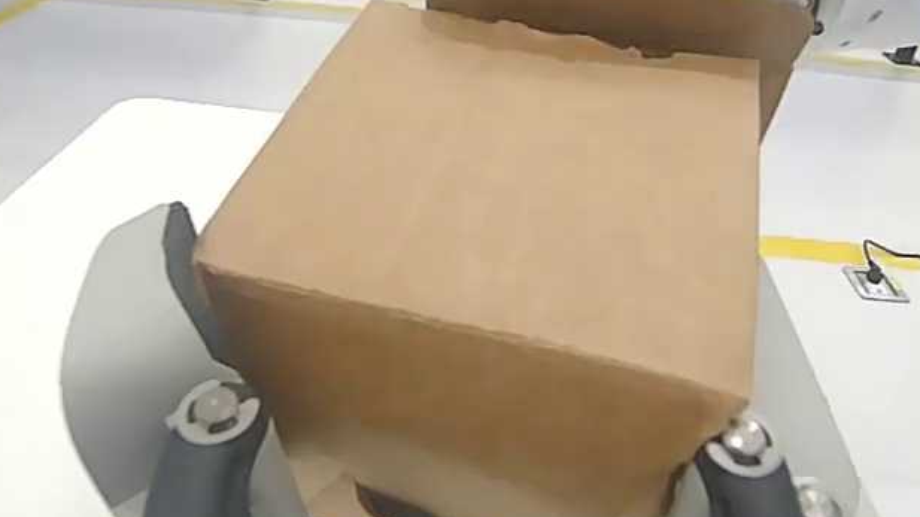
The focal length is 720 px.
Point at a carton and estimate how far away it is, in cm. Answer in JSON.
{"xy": [497, 206], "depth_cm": 10.2}
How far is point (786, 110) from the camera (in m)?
2.52
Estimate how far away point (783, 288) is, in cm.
163.7
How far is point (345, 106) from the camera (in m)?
0.12
